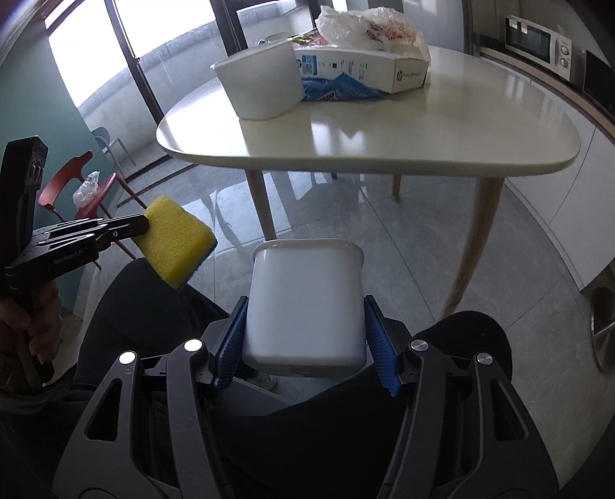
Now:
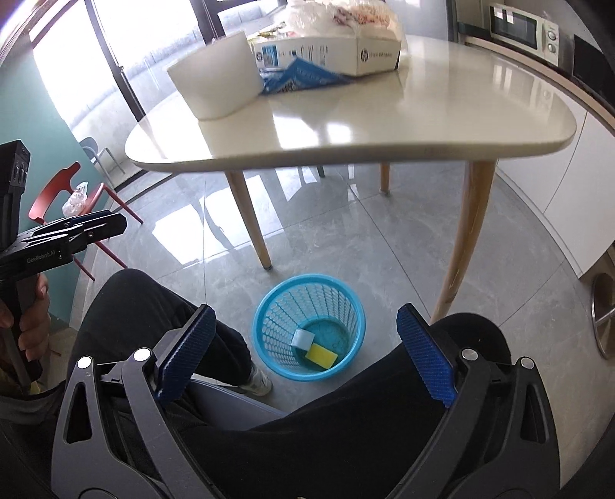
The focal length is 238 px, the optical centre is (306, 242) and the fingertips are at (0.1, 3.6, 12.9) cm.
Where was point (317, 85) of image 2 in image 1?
[355, 97]
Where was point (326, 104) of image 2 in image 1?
[362, 116]
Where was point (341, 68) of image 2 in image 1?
[378, 85]
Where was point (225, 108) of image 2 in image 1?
[271, 111]
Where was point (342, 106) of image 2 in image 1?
[376, 120]
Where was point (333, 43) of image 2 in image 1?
[372, 61]
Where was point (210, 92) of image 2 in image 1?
[257, 94]
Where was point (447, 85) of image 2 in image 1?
[466, 103]
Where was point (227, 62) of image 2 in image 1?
[275, 69]
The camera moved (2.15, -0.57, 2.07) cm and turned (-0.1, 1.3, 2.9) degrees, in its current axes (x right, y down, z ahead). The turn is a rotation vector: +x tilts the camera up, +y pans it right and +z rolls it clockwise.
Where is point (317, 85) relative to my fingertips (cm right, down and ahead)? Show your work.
Same point in image 1: (355, 97)
Lens distortion: too large to triangulate
Depth by eye ~ 14.8 cm
Right of the camera ~ 0.8 cm
Down from the camera ~ -11.7 cm
Offset = (right, down, depth) - fingertips = (0.8, -11.7, 14.8) - (0.1, 3.6, 12.9) = (0.7, -15.3, 1.9) cm
Is that point where the fingertips would close? no
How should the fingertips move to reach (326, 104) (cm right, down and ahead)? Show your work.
Same point in image 1: (362, 116)
Lens distortion: too large to triangulate
Depth by eye ~ 12.7 cm
Right of the camera ~ 1.3 cm
Down from the camera ~ -8.5 cm
Offset = (right, down, depth) - fingertips = (1.3, -8.5, 12.7) - (0.1, 3.6, 12.9) = (1.2, -12.1, -0.2) cm
Is that point where the fingertips would close? no
